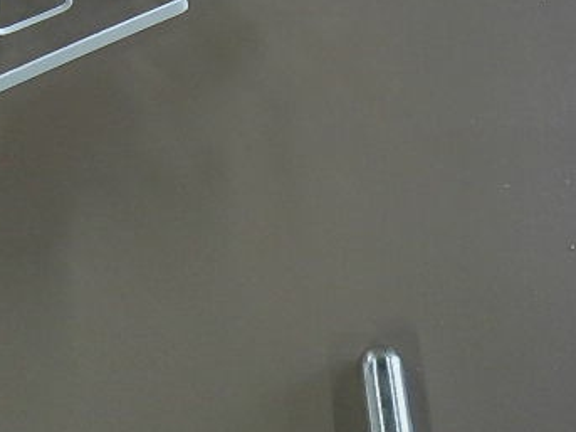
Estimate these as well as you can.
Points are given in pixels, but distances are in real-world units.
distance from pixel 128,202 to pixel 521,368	22.8 cm.
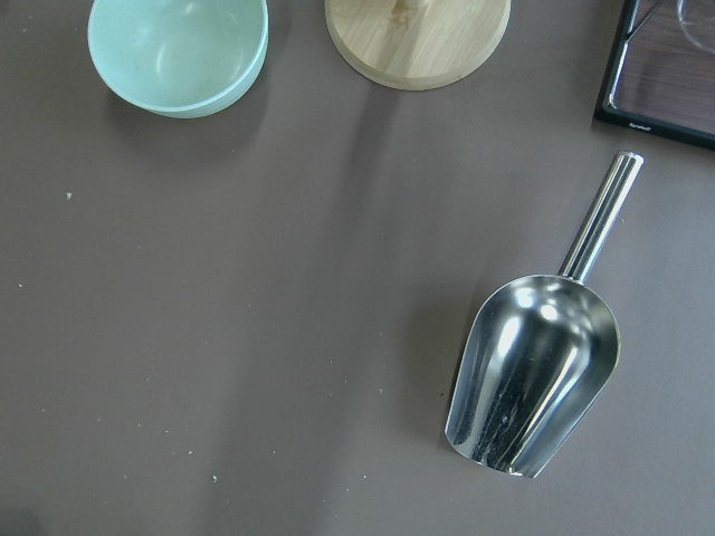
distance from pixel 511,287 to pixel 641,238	12.2 cm.
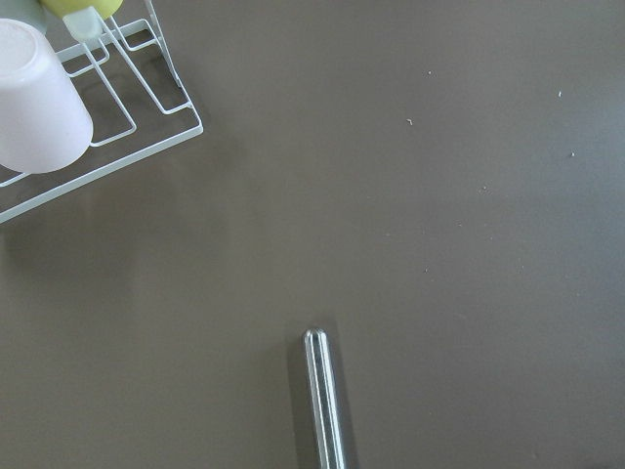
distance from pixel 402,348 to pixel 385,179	16.5 cm.
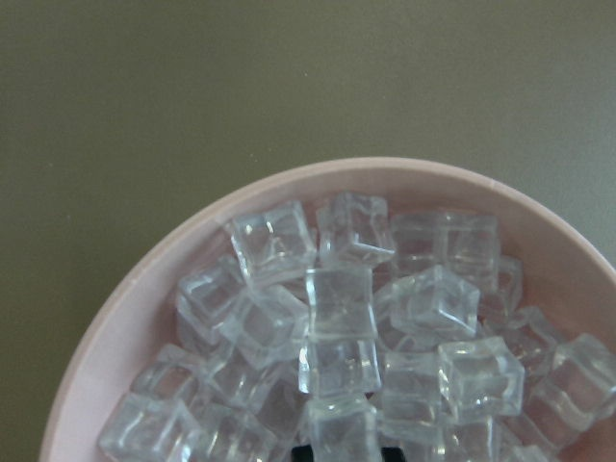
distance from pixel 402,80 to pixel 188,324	17.6 cm.
